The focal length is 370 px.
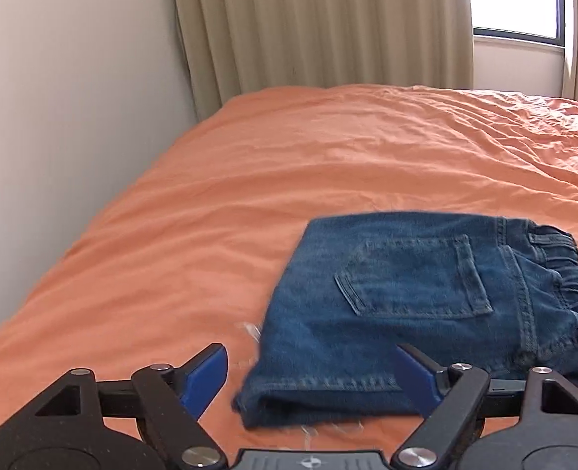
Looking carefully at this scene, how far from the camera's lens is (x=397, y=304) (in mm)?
303

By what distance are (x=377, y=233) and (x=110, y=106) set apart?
124.5 centimetres

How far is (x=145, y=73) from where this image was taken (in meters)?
1.434

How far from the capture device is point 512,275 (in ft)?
0.941

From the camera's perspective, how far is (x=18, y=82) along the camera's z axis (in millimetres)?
804

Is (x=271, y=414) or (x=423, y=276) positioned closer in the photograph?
(x=271, y=414)

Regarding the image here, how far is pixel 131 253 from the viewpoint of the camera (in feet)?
1.581

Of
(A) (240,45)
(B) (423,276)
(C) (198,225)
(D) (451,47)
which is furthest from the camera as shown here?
(A) (240,45)

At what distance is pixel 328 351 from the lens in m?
0.279

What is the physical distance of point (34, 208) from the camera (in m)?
0.918

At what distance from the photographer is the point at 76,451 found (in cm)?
5.4

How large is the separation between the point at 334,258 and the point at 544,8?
2.086 meters

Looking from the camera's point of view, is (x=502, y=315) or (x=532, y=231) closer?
(x=502, y=315)

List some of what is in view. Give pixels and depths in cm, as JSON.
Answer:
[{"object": "bed", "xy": [358, 169], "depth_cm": 56.9}, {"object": "jeans", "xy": [427, 312], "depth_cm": 28.6}]

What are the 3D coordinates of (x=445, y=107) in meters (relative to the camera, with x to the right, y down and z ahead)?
(0.401, -0.338, 0.861)

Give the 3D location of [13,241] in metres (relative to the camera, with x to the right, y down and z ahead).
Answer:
(-0.788, 0.002, 0.836)

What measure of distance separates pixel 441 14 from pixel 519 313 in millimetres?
1594

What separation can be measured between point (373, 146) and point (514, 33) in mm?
1572
